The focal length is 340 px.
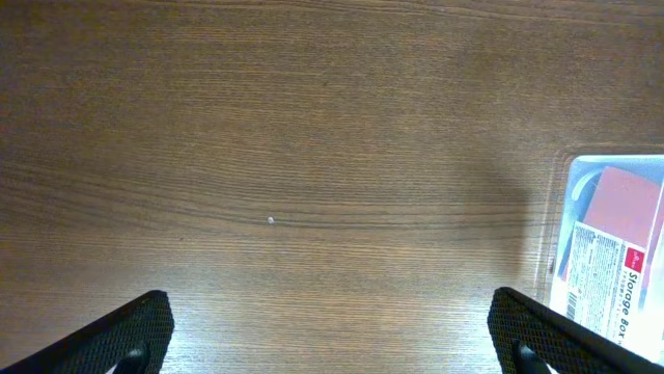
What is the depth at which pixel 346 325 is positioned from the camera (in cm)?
28.8

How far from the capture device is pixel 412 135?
26.4 centimetres

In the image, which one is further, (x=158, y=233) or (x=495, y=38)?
(x=158, y=233)

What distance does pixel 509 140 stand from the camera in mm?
264

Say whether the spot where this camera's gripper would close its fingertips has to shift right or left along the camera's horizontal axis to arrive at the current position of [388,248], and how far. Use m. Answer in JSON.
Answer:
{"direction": "right", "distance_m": 0.046}

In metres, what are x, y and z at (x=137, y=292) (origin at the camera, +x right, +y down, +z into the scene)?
(-0.167, 0.089, 0.284)

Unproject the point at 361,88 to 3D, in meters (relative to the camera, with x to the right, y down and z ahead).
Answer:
(0.021, -0.076, 0.258)

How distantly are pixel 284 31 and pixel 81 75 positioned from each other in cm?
16.1

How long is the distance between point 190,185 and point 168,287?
0.090 meters

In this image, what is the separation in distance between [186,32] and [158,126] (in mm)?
74

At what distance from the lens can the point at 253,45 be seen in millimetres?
254

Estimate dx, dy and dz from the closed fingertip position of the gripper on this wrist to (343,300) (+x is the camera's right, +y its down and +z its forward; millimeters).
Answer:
(10, 62, 190)

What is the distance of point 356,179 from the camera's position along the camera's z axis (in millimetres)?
269

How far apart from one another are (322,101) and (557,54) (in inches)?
7.20

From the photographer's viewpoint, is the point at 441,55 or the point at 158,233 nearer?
the point at 441,55

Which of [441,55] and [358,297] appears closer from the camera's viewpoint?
[441,55]

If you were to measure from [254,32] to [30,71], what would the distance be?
17.6cm

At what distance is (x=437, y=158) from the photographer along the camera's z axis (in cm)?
26.6

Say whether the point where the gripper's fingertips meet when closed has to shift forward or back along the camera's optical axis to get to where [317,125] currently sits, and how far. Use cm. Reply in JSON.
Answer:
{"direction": "forward", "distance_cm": 16.7}

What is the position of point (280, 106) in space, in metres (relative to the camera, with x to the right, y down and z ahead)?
(-0.041, -0.063, 0.261)

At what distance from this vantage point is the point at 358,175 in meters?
0.268

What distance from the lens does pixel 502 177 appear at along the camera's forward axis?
0.880 feet

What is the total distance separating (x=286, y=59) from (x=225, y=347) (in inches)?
9.68

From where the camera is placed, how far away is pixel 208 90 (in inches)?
10.19

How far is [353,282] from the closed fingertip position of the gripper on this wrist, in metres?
0.193
